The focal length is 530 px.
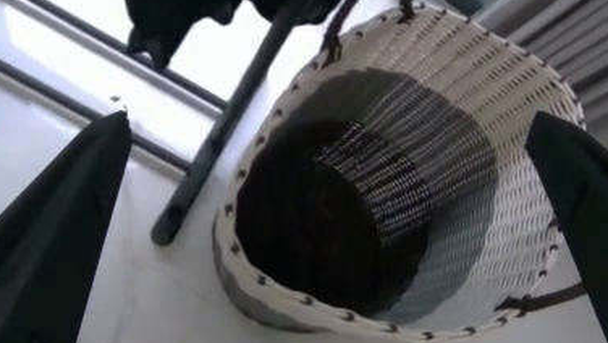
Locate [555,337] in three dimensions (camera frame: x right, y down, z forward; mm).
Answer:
(534, 351, 1146)

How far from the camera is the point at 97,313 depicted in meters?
0.804

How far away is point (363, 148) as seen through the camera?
94.6 cm

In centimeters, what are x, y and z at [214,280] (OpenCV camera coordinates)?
(-15.1, 18.1, 88.6)

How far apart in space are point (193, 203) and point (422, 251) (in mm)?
393

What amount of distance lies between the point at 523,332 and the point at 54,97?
1.016 m

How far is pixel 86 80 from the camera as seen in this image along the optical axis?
0.884m

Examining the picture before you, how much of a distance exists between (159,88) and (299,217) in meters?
0.346

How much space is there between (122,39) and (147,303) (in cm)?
46.5

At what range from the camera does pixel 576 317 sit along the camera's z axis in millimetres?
1184

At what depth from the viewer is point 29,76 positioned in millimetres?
843

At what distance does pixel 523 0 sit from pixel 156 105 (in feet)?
2.454

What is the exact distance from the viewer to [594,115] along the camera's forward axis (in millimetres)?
1135

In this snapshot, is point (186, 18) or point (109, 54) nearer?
point (186, 18)

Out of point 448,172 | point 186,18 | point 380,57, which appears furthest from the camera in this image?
point 448,172

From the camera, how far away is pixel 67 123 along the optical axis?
860 mm

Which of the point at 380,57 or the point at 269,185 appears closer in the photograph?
the point at 380,57

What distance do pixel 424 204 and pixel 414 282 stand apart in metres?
0.160

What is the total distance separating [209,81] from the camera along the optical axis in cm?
97.1

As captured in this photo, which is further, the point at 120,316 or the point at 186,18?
the point at 120,316

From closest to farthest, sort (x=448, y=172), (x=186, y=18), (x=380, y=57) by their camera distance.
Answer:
(x=186, y=18), (x=380, y=57), (x=448, y=172)

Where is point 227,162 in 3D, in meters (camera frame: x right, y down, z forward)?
(-0.139, -0.018, 0.944)

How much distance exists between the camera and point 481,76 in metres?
0.766
